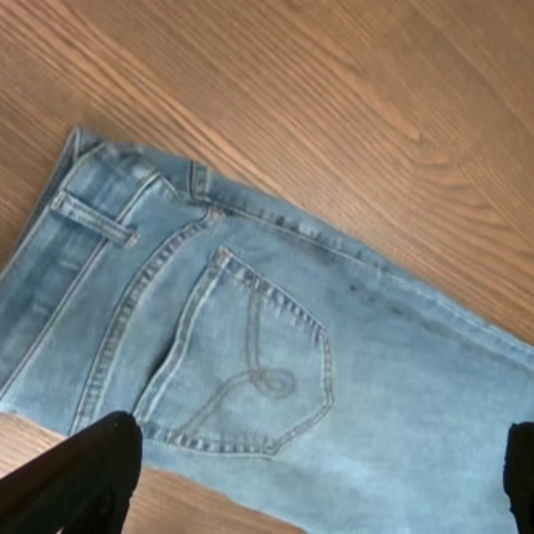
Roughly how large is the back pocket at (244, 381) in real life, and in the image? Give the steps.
True size ~ 12.8 cm
Edge pixels: (211, 451), (287, 295)
Apparent size = sqrt((287 - 211)**2 + (451 - 295)**2) = 174 px
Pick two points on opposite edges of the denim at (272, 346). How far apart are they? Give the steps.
True size ~ 22.0 cm
Edge pixels: (215, 489), (323, 224)
Apparent size = sqrt((323 - 215)**2 + (489 - 224)**2) = 286 px
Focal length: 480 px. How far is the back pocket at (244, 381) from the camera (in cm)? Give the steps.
Distance = focal length * true size / apparent size = 480 * 12.8 / 174 = 35.3 cm
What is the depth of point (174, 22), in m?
0.347
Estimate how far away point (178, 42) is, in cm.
34.9
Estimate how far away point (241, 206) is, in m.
0.364
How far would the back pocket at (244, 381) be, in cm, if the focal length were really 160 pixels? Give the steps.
Distance = focal length * true size / apparent size = 160 * 12.8 / 174 = 11.8 cm
